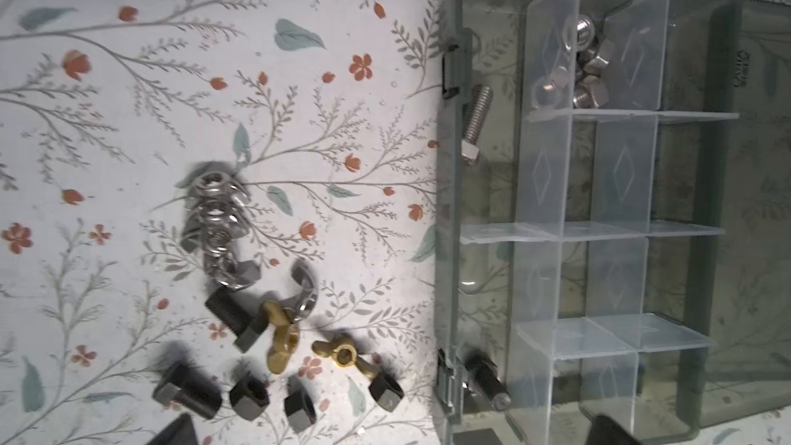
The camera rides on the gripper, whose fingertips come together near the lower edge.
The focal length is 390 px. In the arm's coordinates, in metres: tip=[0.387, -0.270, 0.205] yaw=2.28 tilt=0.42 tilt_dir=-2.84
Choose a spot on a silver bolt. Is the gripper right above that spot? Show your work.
Silver bolt: pixel (474, 125)
Spot straight below the gripper: (340, 270)
Error right in the picture ≈ 0.091 m
Error up in the picture ≈ 0.094 m
Picture right, in the arm's axes = (cos(yaw), sin(yaw)) = (cos(2.28), sin(2.28)) = (-0.651, 0.759)
Picture up, in the arm's axes = (-sin(yaw), cos(yaw)) = (-0.759, -0.651)
Move = error right × picture right + error up × picture up = 0.091 × (-0.651, 0.759) + 0.094 × (-0.759, -0.651) = (-0.131, 0.008) m
New position = tip + move = (0.387, -0.270) + (-0.131, 0.008) = (0.256, -0.262) m
Length of the move = √((-0.131)² + 0.008²) = 0.131 m
Lined up (within 0.02 m)? 0.131 ≥ 0.02, so no
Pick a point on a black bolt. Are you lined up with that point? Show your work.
Black bolt: pixel (488, 380)
Spot straight below the gripper: (340, 270)
Error right in the picture ≈ 0.104 m
Error up in the picture ≈ -0.074 m
Picture right, in the arm's axes = (cos(yaw), sin(yaw)) = (cos(2.28), sin(2.28)) = (-0.651, 0.759)
Picture up, in the arm's axes = (-sin(yaw), cos(yaw)) = (-0.759, -0.651)
Move = error right × picture right + error up × picture up = 0.104 × (-0.651, 0.759) + (-0.074) × (-0.759, -0.651) = (-0.012, 0.127) m
New position = tip + move = (0.387, -0.270) + (-0.012, 0.127) = (0.375, -0.143) m
Length of the move = √((-0.012)² + 0.127²) = 0.128 m
Lined up (within 0.02 m)? 0.128 ≥ 0.02, so no
